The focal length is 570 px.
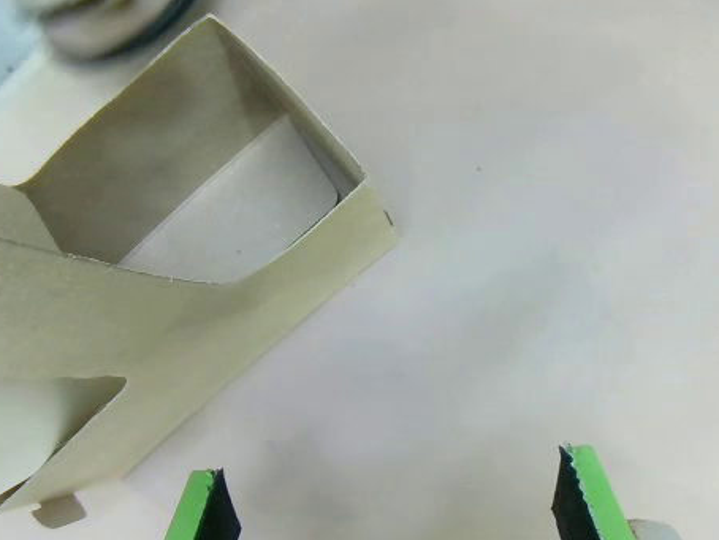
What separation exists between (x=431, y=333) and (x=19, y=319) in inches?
6.60

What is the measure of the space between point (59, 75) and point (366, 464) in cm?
28.5

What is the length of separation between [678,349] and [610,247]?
5.3cm

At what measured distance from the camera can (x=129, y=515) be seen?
0.826 ft

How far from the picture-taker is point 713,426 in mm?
209

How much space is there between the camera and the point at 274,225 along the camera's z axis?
26.1cm

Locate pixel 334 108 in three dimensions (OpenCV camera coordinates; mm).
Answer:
(-12, -77, 266)

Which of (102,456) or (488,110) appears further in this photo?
(488,110)

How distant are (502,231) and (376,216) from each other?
6.5cm

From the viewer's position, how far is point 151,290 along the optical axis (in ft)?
0.46

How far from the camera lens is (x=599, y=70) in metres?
0.24

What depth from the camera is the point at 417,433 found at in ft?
0.77

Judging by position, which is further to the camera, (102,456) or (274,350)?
(274,350)

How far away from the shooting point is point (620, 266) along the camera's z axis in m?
0.23

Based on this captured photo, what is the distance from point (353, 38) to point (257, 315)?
151 millimetres

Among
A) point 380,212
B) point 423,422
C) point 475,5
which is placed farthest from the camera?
point 475,5

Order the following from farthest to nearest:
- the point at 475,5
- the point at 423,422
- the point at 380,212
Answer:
the point at 475,5, the point at 423,422, the point at 380,212

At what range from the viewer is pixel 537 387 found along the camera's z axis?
0.747ft

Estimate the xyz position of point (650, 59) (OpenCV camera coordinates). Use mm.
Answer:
(139, -105, 241)

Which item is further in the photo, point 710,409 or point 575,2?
point 575,2

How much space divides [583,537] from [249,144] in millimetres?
223

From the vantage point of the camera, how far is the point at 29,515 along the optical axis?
10.38 inches

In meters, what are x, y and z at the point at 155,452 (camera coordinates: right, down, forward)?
(-0.099, 0.086, 0.254)
